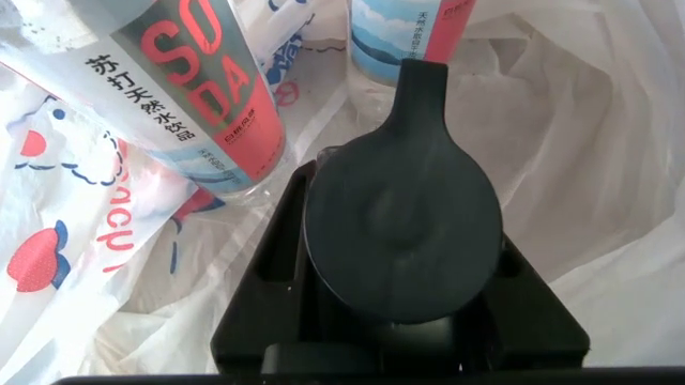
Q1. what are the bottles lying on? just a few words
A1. crinkled white plastic bags

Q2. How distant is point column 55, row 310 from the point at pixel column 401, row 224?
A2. About 175 mm

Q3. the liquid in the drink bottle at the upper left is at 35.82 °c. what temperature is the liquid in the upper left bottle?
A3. it's at 35.82 °c.

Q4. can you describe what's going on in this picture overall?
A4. two drink bottles with red and blue on their labels lie among crumpled white plastic, and the left one says soda. some of the plastic on the left has red and blue fruit-like prints. a black part with a round head and a wide base sticks up from the bottom of the view.

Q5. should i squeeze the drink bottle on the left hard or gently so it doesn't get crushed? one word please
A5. gently

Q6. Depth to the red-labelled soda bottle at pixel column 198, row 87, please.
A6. About 91 mm

